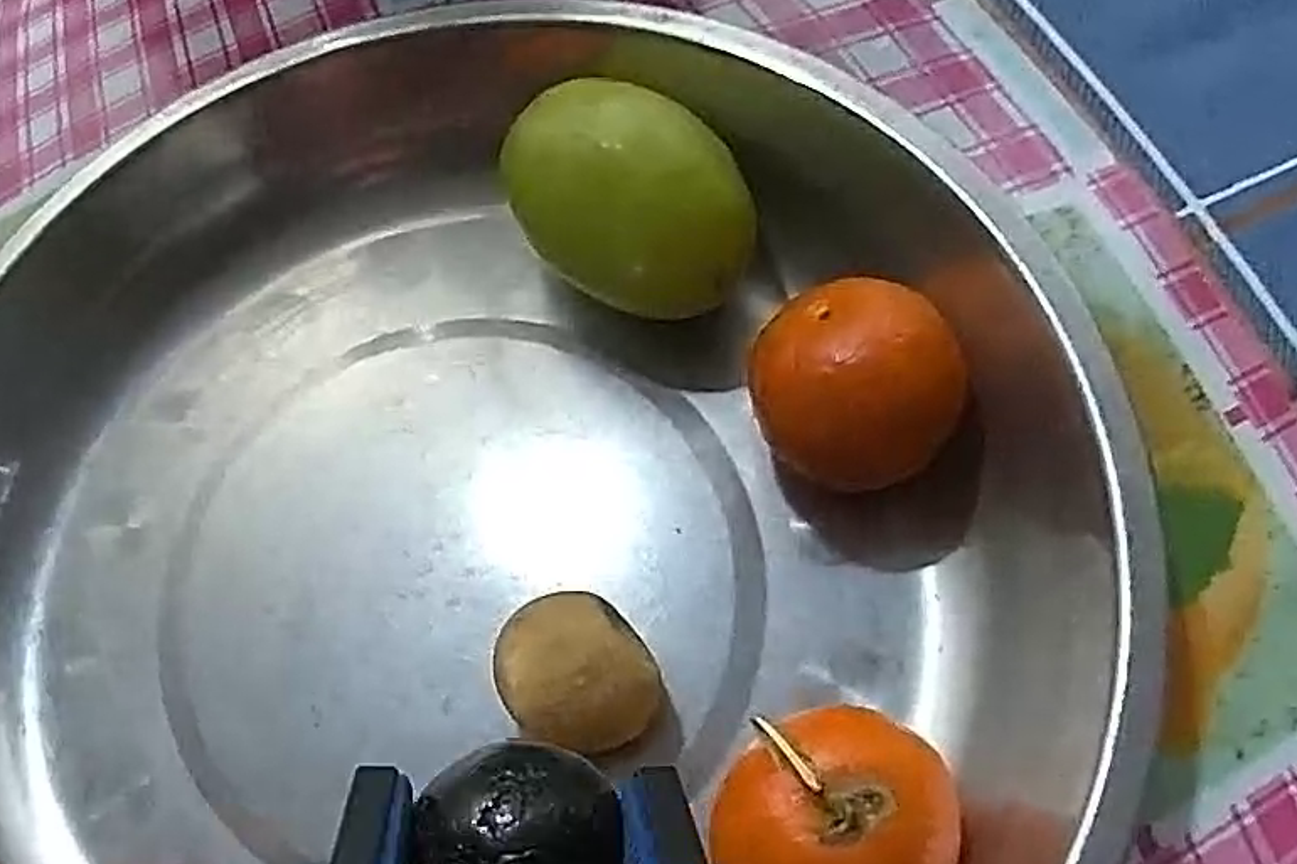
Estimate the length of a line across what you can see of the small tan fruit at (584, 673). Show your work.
True size ≈ 2.3 cm
Opposite edges: (515, 722), (639, 635)
Size in the image = √((639 - 515)² + (722 - 635)²) = 151 px
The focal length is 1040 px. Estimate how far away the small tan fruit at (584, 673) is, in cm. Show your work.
Depth = focal length · true size / size in the image = 1040 · 2.3 / 151 = 15.8 cm
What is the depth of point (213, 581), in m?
0.194
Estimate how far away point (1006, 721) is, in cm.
14.3
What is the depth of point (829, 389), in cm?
15.3
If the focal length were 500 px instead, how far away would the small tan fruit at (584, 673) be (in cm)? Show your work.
Depth = focal length · true size / size in the image = 500 · 2.3 / 151 = 7.6 cm
